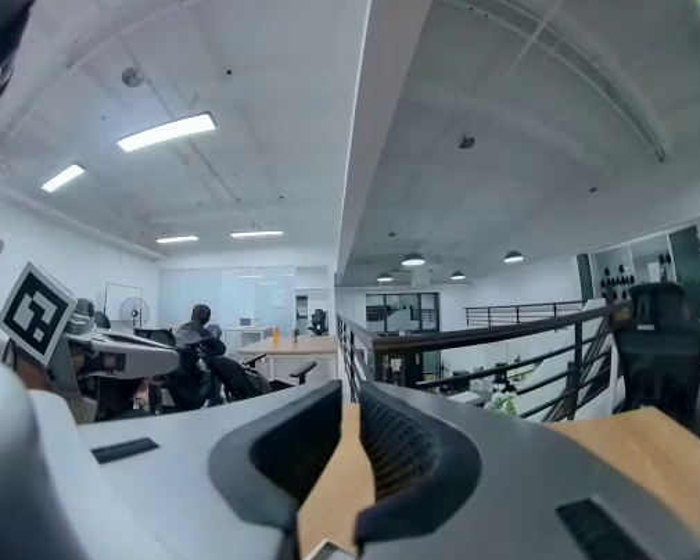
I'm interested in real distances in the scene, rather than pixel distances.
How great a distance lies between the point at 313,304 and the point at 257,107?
436.3cm

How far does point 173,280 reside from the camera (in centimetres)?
482.3

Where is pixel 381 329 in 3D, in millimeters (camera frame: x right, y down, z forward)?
(1026, 1591, 6616)

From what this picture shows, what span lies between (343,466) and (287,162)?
3816mm

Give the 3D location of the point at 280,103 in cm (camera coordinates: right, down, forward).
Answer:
(-85.1, -215.8, 203.9)

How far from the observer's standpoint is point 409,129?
8.013 feet

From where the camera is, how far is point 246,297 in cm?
487.5

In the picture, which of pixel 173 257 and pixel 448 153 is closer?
pixel 448 153

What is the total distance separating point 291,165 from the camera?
3248 millimetres

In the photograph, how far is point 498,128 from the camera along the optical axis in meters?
2.184

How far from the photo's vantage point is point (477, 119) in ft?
6.964

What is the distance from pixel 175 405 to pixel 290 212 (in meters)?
4.546

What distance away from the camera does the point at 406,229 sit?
5465 mm

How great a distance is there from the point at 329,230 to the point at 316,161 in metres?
2.325

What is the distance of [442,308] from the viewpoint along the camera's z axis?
22.172ft

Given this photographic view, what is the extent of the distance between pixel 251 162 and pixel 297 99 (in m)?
1.473

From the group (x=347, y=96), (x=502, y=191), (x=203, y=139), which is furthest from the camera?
(x=502, y=191)

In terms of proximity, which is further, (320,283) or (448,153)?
(320,283)

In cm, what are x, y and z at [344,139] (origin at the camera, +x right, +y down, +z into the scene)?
(-8.4, -205.9, 272.2)

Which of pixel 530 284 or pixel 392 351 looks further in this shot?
pixel 530 284

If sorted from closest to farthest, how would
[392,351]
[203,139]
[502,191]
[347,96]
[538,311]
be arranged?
[392,351], [347,96], [203,139], [502,191], [538,311]

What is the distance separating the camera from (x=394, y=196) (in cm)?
409.8

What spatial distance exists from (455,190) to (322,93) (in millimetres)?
3088
